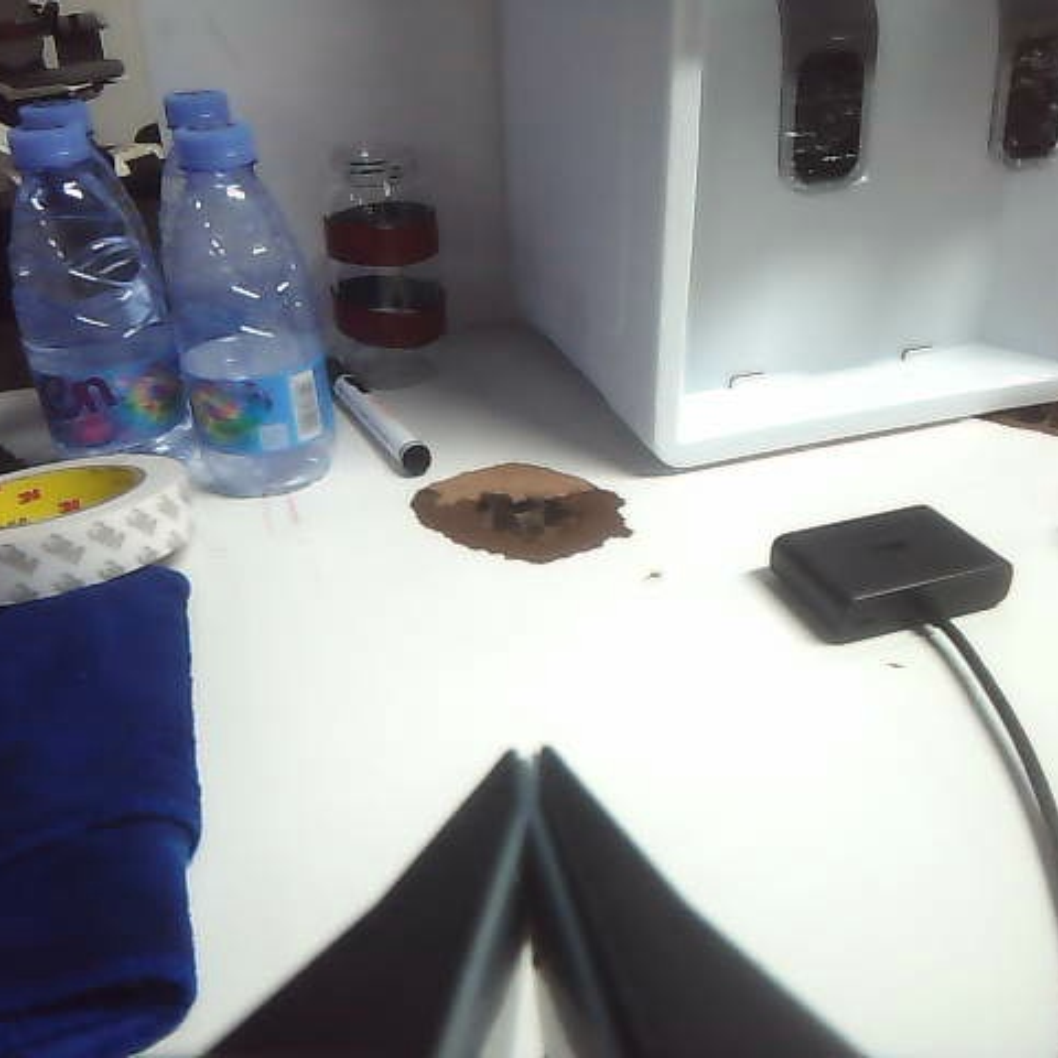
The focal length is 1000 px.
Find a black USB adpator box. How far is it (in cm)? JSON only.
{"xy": [893, 571], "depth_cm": 36.8}
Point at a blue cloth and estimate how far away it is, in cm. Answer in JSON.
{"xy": [3, 799], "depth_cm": 29.3}
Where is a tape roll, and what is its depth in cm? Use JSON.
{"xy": [47, 530], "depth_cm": 37.6}
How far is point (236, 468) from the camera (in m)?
0.484
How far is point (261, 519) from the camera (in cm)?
47.6
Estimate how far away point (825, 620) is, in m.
0.367
